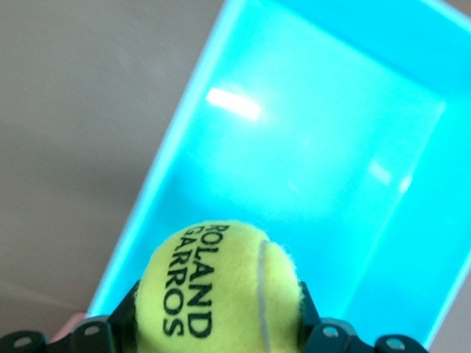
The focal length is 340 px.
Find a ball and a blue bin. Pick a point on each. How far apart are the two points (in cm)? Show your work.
Ball: at (219, 293), depth ≈ 11.4 cm
Blue bin: at (351, 119), depth ≈ 33.0 cm
Gap in the image plane ≈ 14.4 cm
Depth gap = 33.0 - 11.4 = 21.6 cm
Total distance = sqrt(gap in the image plane^2 + depth gap^2) = sqrt(14.4^2 + 21.6^2) = 26.0 cm
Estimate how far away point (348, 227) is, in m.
0.344
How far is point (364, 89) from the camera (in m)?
0.327
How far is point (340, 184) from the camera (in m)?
0.337
